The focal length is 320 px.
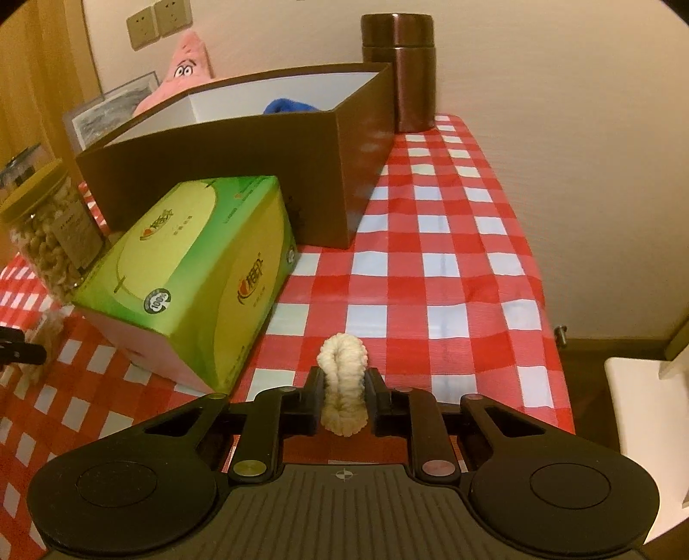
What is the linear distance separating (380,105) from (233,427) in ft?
1.067

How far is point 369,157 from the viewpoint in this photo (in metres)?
0.287

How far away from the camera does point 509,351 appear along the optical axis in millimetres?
185

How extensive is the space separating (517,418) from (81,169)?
0.459m

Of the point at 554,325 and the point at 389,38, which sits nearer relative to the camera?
the point at 389,38

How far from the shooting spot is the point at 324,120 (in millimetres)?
185

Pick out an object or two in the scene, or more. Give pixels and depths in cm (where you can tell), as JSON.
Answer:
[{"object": "brown open box", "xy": [241, 160], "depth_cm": 22.1}, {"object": "pink star plush", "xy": [185, 71], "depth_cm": 43.6}, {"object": "cream fuzzy scrunchie", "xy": [343, 384], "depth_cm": 13.9}, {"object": "brown metal flask", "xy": [398, 71]}, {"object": "green tissue box", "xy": [194, 267], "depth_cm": 15.0}]

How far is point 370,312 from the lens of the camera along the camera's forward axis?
8.81 inches

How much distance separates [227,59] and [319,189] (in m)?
0.504

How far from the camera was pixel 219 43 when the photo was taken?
447mm

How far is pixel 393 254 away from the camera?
0.854ft

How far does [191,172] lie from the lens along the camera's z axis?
0.792 ft

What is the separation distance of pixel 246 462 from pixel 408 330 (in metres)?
0.162

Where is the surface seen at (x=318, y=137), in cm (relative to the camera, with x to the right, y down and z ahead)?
(-1.7, -10.6, 19.5)

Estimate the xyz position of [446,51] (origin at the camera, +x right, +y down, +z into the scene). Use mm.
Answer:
(181, -431, 424)

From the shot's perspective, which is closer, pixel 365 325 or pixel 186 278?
pixel 186 278

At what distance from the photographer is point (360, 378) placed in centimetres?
14.0

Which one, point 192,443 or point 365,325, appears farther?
point 365,325
